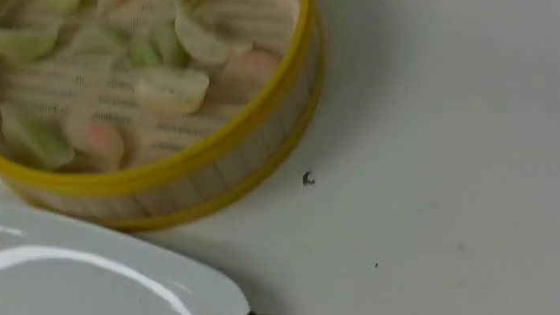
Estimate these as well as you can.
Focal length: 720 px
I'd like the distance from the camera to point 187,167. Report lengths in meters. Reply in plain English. The range from the camera to point 187,167 is 0.423 meters.
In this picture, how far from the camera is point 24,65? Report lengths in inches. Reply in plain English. Along the camera's viewing axis, point 24,65 is 20.4 inches out.
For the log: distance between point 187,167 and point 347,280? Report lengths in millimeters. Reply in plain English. Point 347,280 lies at a distance from point 187,167 of about 118 millimeters.
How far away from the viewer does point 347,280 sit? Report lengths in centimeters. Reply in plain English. The distance from the camera to point 347,280 is 43.7 centimeters.
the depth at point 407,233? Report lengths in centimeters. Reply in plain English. Point 407,233 appears at a camera distance of 44.7 centimeters.
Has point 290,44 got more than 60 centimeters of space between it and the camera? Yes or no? no
